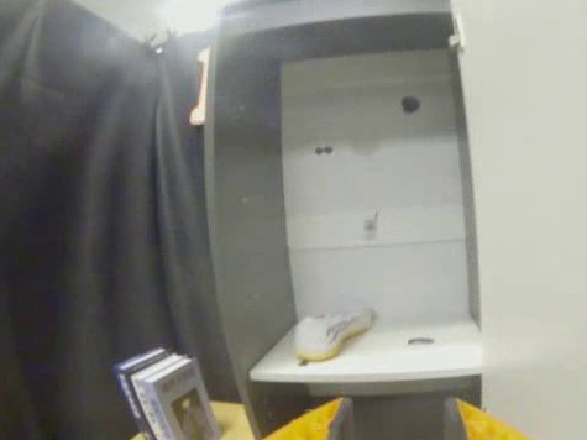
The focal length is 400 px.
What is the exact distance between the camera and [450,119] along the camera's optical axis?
58.3 cm

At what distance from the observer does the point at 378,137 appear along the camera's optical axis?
0.61 meters

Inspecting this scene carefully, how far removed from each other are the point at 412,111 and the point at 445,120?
5.5 centimetres

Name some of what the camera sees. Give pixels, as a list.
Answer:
- cabinet shelf [403, 356]

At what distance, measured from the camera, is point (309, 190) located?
2.127ft

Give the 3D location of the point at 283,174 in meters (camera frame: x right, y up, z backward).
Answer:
(-0.018, 0.084, -0.660)

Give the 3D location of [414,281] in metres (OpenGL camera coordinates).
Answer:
(0.184, -0.108, -0.596)

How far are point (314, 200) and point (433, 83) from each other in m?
0.29

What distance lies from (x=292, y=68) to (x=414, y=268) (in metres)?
0.44

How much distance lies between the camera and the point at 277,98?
0.65 metres

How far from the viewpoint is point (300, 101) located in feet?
2.14

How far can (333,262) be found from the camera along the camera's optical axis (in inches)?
24.87

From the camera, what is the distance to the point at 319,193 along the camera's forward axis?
64.4 centimetres

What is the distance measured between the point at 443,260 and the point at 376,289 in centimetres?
11.7

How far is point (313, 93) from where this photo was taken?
0.65 m
